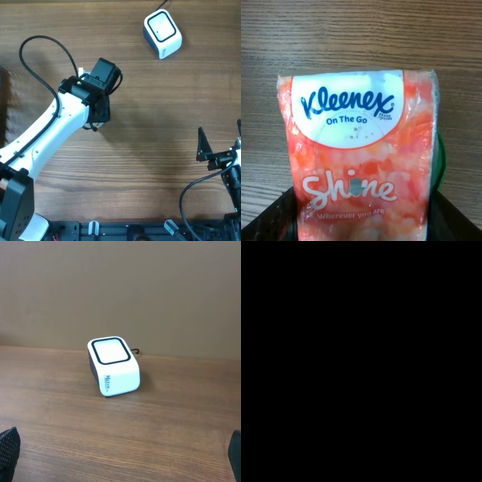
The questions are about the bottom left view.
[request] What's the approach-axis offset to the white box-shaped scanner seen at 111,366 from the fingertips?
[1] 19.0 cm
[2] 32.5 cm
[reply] 2
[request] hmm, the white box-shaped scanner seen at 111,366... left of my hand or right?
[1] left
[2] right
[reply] 1
